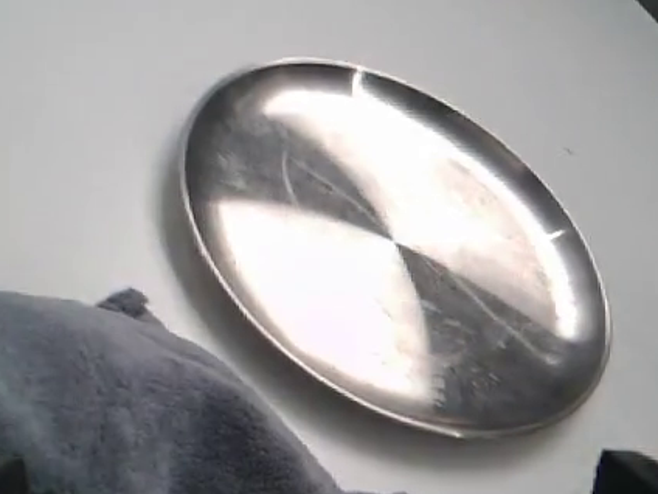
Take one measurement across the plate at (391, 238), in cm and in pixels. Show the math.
True size: about 26.0 cm
Opposite edges: (205, 98), (582, 400)
Apparent size = sqrt((582 - 205)^2 + (400 - 98)^2) = 483 px
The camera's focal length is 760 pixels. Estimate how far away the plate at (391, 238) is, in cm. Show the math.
Depth = focal length * true size / apparent size = 760 * 26.0 / 483 = 40.9 cm
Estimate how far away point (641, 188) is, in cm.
58.6
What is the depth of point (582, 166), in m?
0.570
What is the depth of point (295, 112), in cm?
46.5
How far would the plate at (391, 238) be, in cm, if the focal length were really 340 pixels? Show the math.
Depth = focal length * true size / apparent size = 340 * 26.0 / 483 = 18.3 cm
